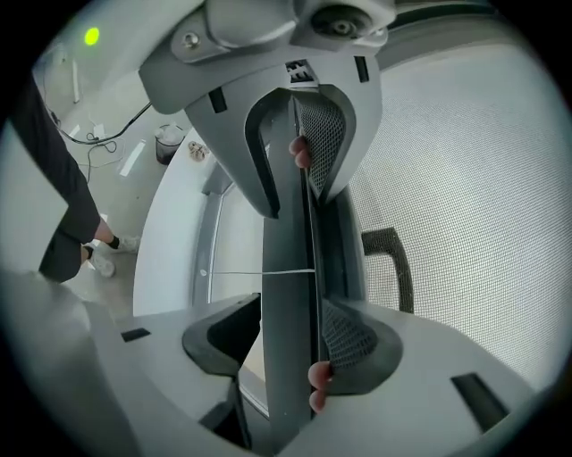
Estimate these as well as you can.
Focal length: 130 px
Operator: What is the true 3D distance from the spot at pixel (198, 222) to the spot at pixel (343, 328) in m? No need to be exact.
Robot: around 0.78 meters
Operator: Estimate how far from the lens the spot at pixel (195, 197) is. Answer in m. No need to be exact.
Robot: around 0.65 meters
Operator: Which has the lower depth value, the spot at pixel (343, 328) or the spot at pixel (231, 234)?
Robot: the spot at pixel (343, 328)
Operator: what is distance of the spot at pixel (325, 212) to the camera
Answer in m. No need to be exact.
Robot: around 0.12 meters
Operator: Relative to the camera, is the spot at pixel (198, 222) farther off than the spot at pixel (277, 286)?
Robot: yes
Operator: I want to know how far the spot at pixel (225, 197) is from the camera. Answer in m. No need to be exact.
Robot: around 0.67 meters
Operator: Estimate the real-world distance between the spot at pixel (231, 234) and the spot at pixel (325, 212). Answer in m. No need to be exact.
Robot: around 0.52 meters
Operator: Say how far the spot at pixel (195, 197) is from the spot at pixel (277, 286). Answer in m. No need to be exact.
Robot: around 0.76 meters
